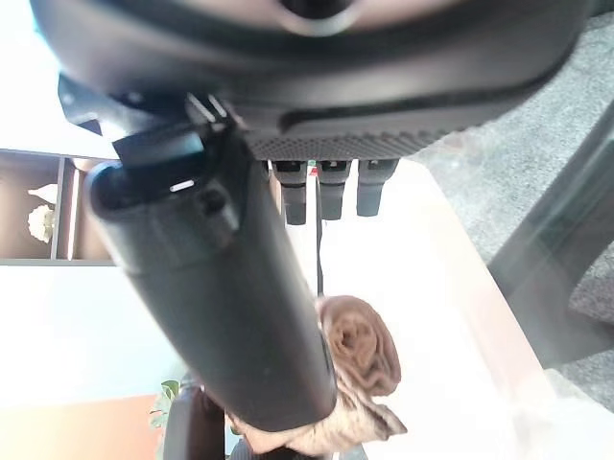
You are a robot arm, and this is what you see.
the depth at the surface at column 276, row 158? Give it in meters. 0.081 m
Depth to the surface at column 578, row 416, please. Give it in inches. 8.8 in
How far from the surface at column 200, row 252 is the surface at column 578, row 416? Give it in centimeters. 31.7 cm
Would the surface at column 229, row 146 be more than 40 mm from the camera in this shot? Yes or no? Yes
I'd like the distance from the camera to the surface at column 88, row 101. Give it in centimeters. 5.1 cm
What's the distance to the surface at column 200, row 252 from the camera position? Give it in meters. 0.061 m
